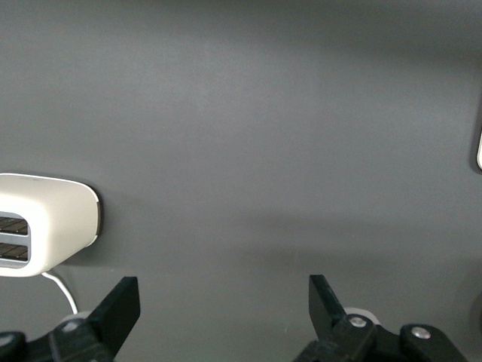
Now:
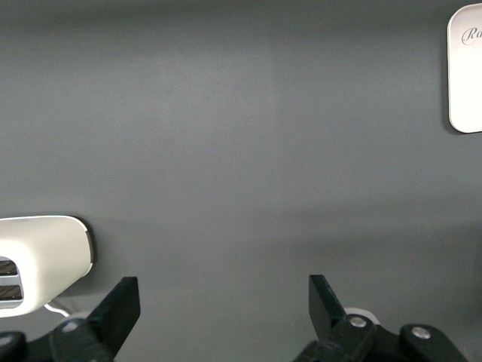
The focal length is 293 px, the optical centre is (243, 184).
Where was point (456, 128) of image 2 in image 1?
[481, 169]
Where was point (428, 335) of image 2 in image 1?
on the gripper
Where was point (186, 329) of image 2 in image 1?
[179, 318]
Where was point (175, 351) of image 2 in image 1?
[163, 337]
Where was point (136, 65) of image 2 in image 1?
[182, 43]
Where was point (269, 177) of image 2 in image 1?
[293, 182]
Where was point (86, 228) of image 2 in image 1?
[97, 199]
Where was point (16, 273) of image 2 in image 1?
[27, 233]
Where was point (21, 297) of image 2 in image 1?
[26, 259]
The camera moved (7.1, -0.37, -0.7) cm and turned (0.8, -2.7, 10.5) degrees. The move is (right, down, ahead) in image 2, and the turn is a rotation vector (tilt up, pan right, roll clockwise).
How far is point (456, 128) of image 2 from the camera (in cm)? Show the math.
Same point in image 1: (481, 169)
Lens distortion: small
With the camera's turn undone = (481, 169) rotated by (-0.8, 2.7, -10.5) degrees = (498, 126)
Shift in x = 498 - 456 = 42 px
Pixels from centre = 498 - 243 = 255 px
Depth = (focal length · move right - pixels from centre · move ahead) / shift = (293 · 7.1 - 255 · (-0.7)) / 42 = (2080.3 - (-178.5)) / 42 = 2258.8 / 42 = 53.8 cm
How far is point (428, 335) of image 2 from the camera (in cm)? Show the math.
Same point in image 1: it moves with the camera, so can't triangulate
Estimated depth ≈ 9.4 cm
